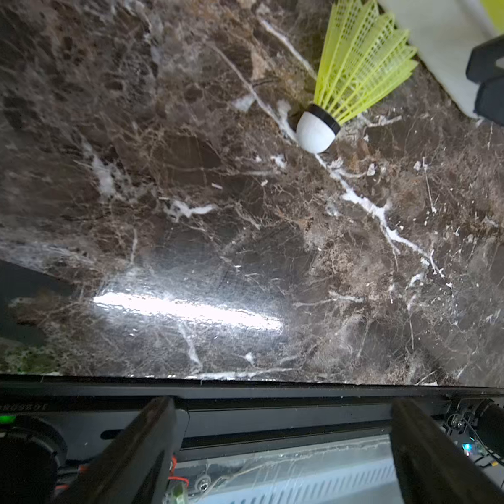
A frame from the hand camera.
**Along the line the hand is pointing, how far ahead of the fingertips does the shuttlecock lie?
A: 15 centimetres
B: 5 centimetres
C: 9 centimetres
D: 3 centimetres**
A

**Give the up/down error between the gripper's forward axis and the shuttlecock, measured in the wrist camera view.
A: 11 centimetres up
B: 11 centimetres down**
A

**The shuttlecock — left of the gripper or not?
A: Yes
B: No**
B

